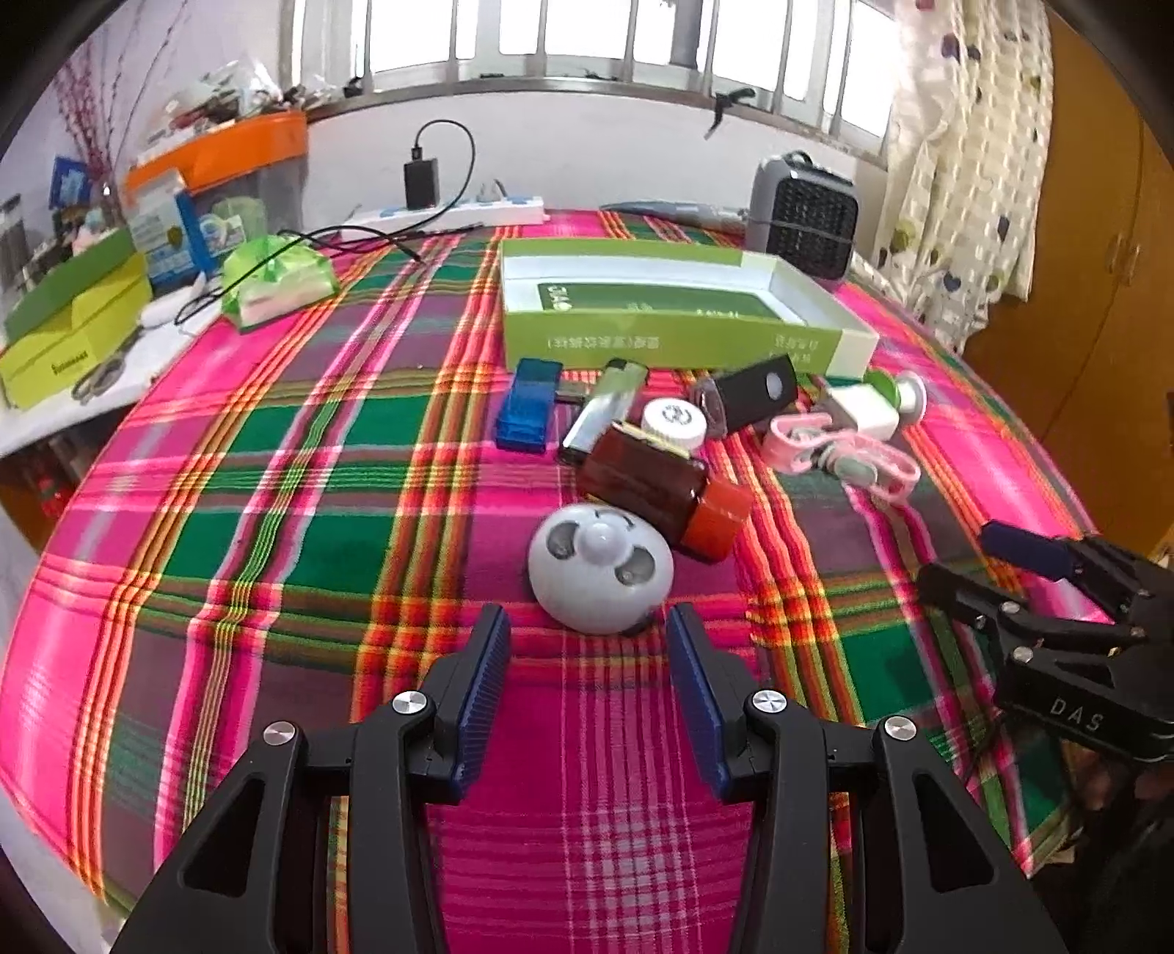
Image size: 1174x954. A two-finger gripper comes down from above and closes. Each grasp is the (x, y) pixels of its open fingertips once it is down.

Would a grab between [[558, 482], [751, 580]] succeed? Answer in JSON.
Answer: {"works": true}

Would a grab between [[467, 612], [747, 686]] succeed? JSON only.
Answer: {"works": false, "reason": "misses"}

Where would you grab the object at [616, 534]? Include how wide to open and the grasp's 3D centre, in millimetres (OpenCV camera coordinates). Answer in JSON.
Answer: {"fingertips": [[508, 522], [756, 583]], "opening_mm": 86, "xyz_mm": [15, 18, 146]}

